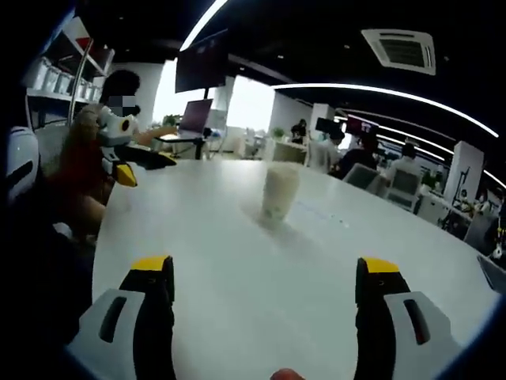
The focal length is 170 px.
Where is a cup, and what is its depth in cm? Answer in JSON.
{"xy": [281, 178], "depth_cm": 33.6}
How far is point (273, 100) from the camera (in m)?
5.780
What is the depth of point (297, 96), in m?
6.162
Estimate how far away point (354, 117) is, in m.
2.612
